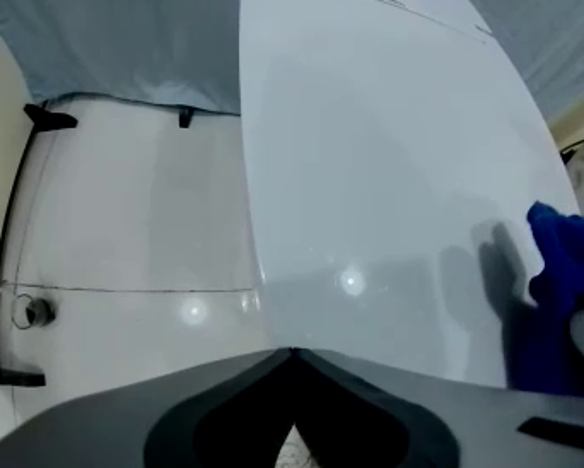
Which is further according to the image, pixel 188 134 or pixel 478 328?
pixel 188 134

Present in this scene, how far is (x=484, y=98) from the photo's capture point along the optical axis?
215 mm

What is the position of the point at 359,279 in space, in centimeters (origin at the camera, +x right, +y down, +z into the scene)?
(3.8, 2.6, 14.3)

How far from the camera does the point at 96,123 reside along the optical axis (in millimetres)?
640

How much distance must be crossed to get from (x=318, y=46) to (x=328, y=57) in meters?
0.01

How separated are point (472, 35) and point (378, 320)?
0.41 meters

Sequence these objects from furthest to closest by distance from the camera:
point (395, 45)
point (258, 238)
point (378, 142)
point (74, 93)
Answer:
point (74, 93), point (395, 45), point (378, 142), point (258, 238)

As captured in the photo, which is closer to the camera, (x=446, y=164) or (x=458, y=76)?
(x=446, y=164)

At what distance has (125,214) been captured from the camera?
58.6 cm

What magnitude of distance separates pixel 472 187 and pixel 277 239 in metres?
0.16

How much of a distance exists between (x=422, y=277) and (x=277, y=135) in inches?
4.95

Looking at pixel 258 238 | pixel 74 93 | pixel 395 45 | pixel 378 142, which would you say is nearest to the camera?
pixel 258 238

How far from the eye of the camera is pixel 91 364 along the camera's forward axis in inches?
18.35

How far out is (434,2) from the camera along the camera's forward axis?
26.0 centimetres

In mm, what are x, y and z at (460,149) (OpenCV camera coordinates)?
(140, -69, 184)

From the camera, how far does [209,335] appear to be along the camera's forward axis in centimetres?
54.4

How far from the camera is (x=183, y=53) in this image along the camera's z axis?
21.17 inches

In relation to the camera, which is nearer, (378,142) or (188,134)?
(378,142)

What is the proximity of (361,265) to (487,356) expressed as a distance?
127 millimetres

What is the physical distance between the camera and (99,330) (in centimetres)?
49.4

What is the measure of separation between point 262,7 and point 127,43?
57.5 centimetres

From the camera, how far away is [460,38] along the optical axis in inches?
9.64

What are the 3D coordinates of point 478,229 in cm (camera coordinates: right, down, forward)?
(14.3, -0.1, 17.1)
